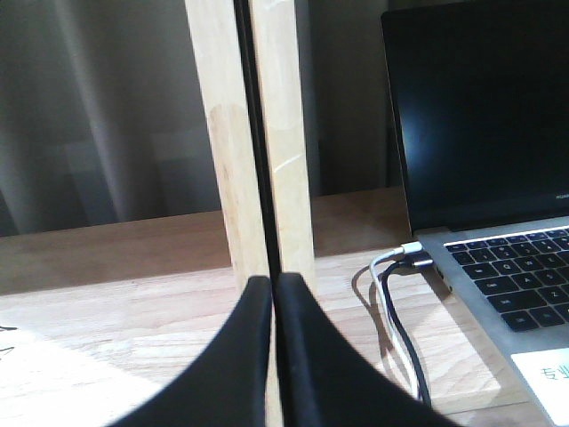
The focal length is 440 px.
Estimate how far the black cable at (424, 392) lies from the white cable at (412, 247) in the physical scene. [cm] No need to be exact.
15 cm
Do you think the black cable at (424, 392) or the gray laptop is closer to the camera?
The black cable
